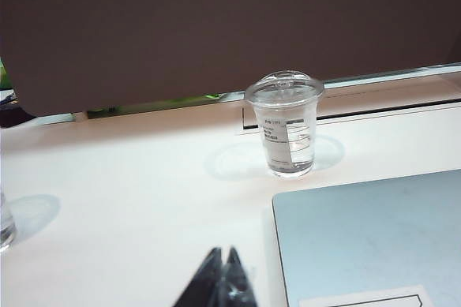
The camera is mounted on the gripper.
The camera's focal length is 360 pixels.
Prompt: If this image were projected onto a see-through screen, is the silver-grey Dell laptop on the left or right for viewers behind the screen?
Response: left

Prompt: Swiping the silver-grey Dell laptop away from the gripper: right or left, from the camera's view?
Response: right

